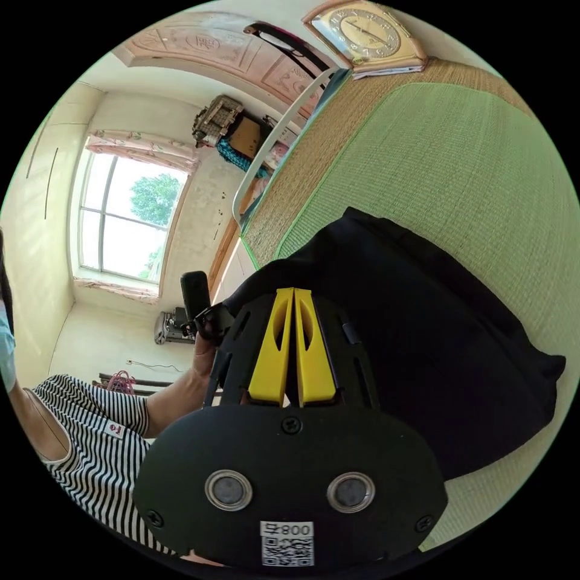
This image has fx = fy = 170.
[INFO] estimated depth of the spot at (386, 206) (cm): 24.6
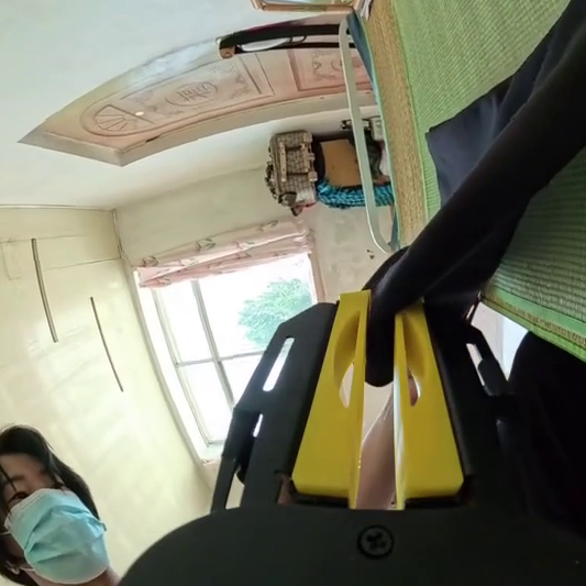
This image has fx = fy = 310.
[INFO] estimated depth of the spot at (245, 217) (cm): 346.9
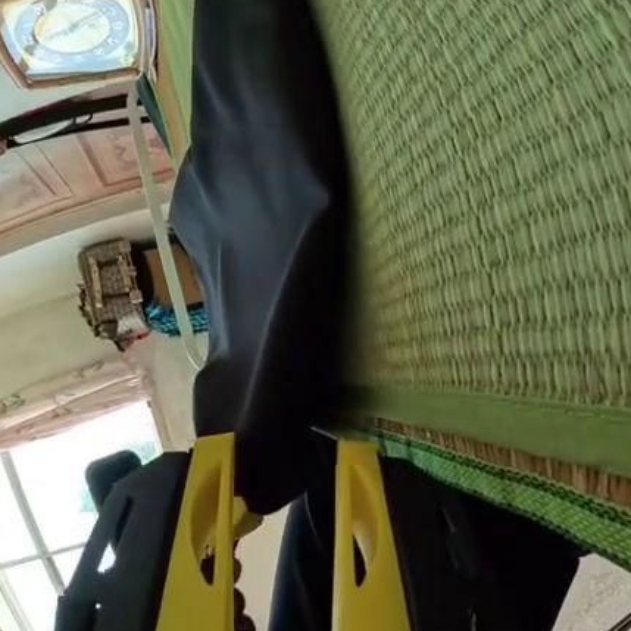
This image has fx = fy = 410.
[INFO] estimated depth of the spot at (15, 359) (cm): 294.9
